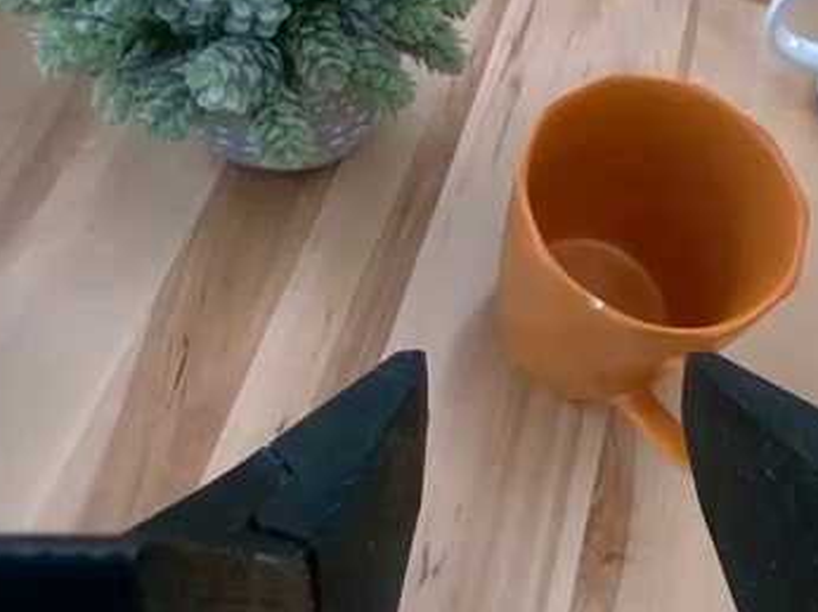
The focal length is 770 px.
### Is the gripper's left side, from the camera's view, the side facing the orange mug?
no

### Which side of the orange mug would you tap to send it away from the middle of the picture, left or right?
left

